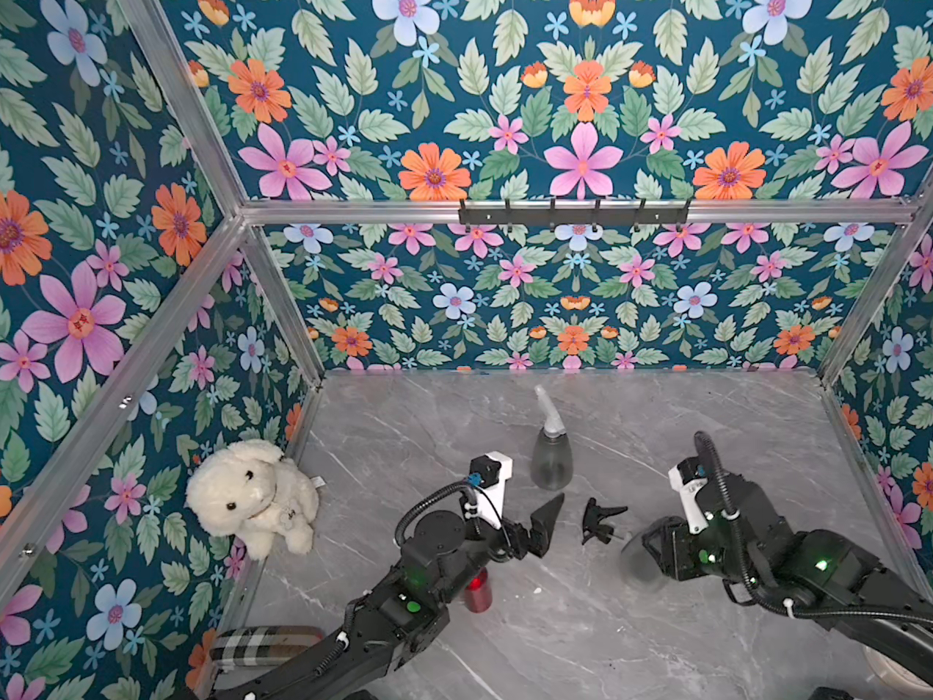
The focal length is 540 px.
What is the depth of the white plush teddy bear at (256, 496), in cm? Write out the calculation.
Physical size ≈ 21.6 cm
Endpoints: (199, 460), (312, 532)
Size in pixels = √((312 - 199)² + (532 - 460)²) = 134 px
Depth = focal length × physical size / size in pixels = 540 × 21.6 / 134 = 87.0 cm
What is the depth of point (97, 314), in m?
0.68
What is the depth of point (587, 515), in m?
0.99
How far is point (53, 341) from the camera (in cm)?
62.7
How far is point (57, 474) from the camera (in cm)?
59.2
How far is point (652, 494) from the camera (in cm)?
103.3
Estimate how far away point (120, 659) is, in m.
0.72
